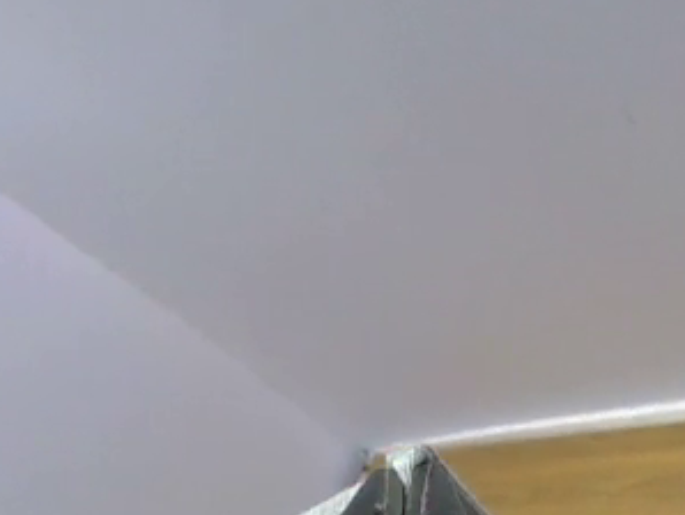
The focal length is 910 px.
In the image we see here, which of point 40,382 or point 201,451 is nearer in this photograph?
point 40,382

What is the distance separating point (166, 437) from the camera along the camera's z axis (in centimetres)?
108.0

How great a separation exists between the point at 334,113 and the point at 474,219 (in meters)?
0.145

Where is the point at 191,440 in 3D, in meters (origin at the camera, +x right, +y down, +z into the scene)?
(-0.179, 0.220, 1.098)

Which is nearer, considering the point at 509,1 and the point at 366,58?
the point at 509,1

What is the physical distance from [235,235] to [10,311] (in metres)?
0.269

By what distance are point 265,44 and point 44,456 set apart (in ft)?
1.763

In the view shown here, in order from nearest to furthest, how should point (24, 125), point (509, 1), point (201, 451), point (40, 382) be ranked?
point (509, 1), point (24, 125), point (40, 382), point (201, 451)

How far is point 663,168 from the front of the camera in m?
0.641

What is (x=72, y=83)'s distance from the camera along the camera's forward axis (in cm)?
83.2

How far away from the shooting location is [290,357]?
1.100m

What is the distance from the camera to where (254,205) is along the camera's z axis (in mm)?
879

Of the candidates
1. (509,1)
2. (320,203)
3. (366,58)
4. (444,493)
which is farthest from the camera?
(320,203)

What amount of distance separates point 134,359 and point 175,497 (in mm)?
168

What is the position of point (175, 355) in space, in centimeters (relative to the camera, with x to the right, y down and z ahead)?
(-19.8, 11.9, 111.3)

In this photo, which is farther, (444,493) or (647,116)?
(647,116)

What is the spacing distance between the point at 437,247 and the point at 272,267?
209mm

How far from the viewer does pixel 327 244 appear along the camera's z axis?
88.1cm

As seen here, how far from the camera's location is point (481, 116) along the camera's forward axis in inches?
26.51

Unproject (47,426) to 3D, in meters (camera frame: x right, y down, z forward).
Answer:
(-0.316, 0.183, 1.000)

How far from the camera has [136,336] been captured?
1.087 metres

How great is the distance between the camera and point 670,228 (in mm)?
682

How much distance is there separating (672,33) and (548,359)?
407 millimetres
